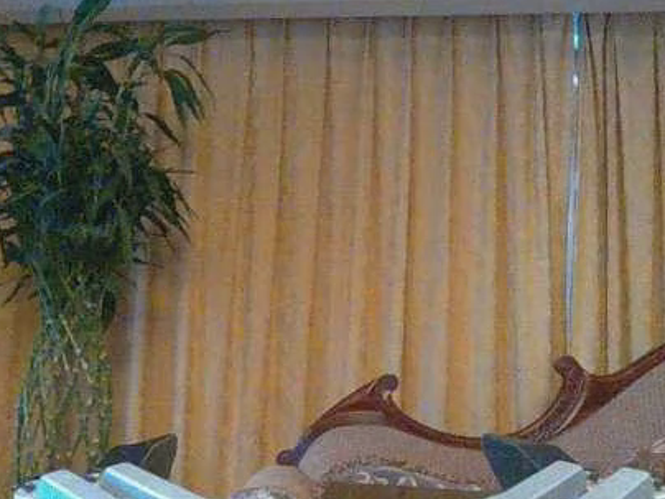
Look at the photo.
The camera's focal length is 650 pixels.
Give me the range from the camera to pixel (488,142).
8.8 ft.
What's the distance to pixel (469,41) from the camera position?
9.0 ft.
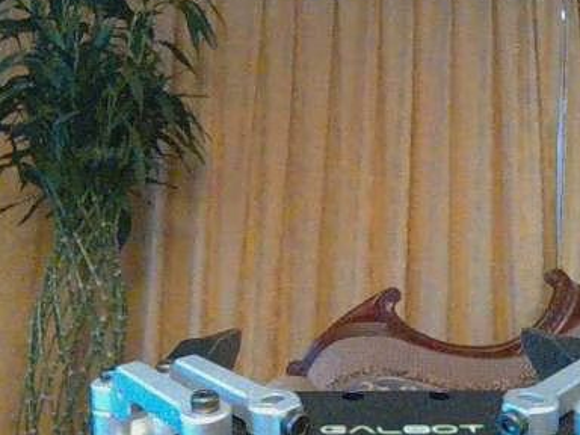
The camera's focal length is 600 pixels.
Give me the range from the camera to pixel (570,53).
8.0 ft.
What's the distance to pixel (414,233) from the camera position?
8.2 ft.
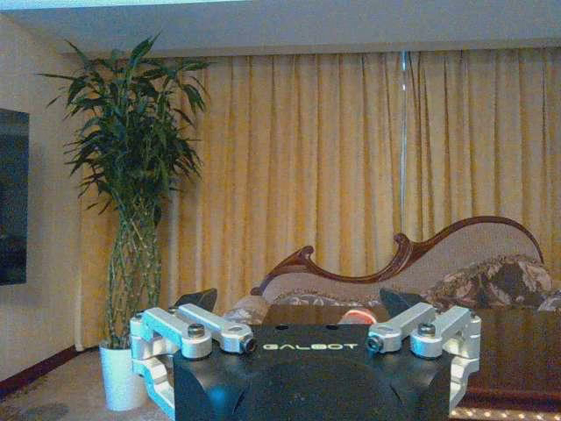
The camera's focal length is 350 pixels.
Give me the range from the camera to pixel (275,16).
6.8 ft.
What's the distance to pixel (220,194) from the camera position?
8.7 ft.
